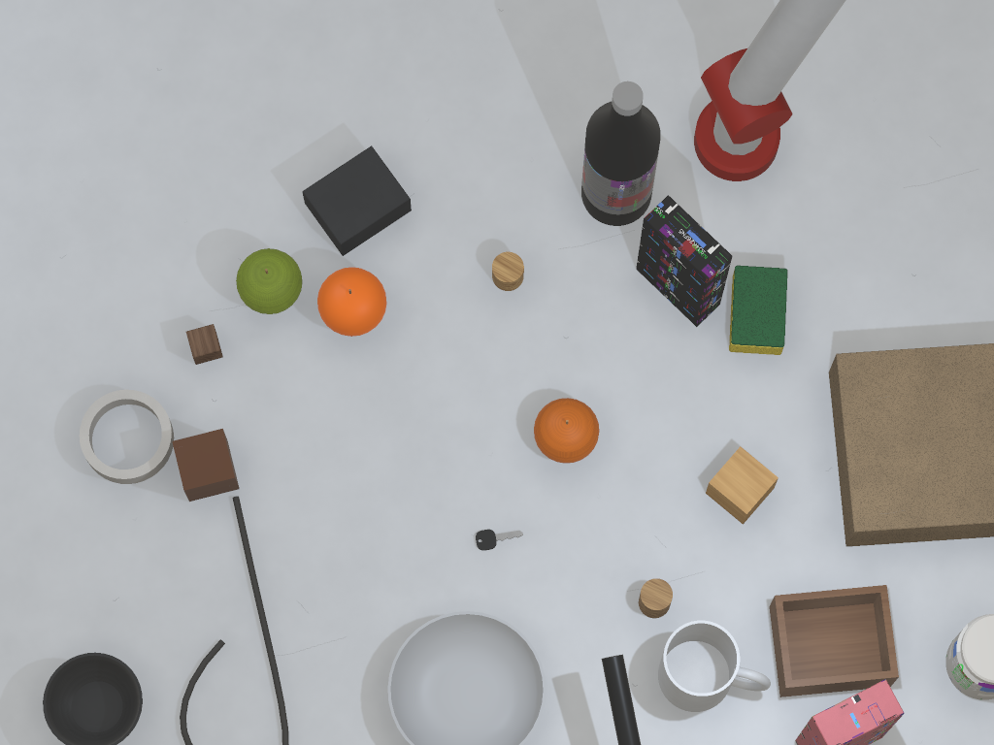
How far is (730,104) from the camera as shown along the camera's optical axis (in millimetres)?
3027

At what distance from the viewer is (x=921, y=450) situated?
9.936 ft

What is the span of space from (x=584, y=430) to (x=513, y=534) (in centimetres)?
13.5

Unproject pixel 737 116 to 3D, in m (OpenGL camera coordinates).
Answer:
(0.245, 0.261, -3.023)

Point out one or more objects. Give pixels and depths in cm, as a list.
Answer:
- bin (833,640): 305.4 cm
- cube (205,465): 305.0 cm

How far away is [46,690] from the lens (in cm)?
300.7

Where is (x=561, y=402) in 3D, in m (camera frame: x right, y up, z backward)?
(0.067, -0.031, -3.067)

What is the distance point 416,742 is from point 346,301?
0.463 m

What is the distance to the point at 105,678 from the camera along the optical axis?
3.042 metres

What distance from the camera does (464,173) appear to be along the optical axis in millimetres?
3187

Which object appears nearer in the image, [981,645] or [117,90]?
[981,645]

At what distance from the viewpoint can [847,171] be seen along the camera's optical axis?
3187mm

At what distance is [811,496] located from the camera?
121.88 inches

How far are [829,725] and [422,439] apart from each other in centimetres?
54.5

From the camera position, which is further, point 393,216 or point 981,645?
point 393,216

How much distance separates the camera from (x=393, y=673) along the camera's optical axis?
301.0cm

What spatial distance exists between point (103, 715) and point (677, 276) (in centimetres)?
74.2
